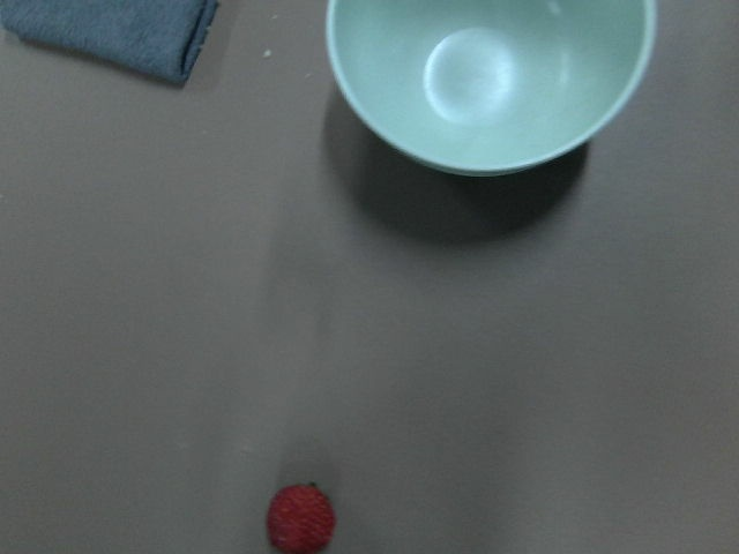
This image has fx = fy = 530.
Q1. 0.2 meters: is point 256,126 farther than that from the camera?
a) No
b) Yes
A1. b) Yes

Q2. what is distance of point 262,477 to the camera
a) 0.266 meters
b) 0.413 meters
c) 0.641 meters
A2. a) 0.266 meters

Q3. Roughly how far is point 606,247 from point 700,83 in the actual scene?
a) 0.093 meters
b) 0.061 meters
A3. a) 0.093 meters

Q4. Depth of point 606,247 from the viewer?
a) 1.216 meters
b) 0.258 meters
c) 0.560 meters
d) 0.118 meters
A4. b) 0.258 meters

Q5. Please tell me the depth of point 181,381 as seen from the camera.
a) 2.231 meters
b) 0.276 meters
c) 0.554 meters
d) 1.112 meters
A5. b) 0.276 meters

